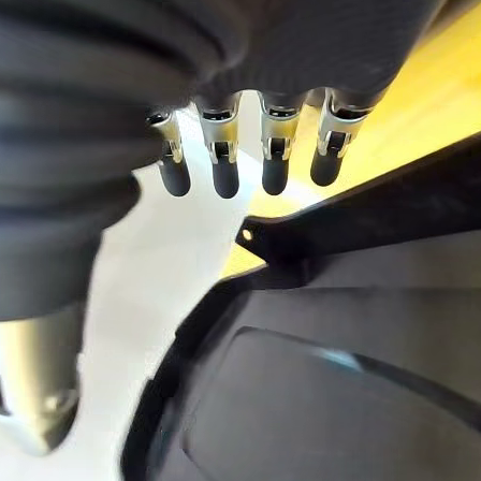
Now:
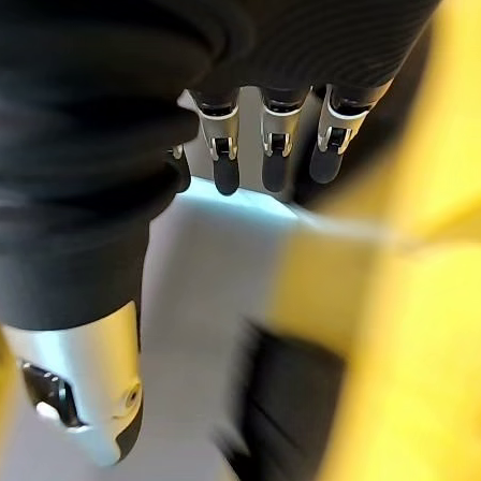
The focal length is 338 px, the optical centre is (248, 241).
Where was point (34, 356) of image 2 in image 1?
on the gripper
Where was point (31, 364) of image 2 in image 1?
on the gripper
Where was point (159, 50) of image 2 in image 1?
on the gripper
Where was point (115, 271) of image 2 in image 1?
on the gripper
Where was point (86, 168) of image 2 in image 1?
on the gripper
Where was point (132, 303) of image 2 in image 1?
on the gripper
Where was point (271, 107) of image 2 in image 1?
on the gripper
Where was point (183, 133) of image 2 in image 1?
on the gripper
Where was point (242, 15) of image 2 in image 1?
on the gripper
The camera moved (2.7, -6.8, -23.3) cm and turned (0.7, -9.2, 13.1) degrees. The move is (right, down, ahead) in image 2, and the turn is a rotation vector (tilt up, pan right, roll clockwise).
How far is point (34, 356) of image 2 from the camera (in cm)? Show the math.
Same point in image 1: it moves with the camera, so can't triangulate
Estimated depth: about 7.9 cm
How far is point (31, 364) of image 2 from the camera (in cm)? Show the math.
Same point in image 1: it moves with the camera, so can't triangulate
Estimated depth: about 8.1 cm
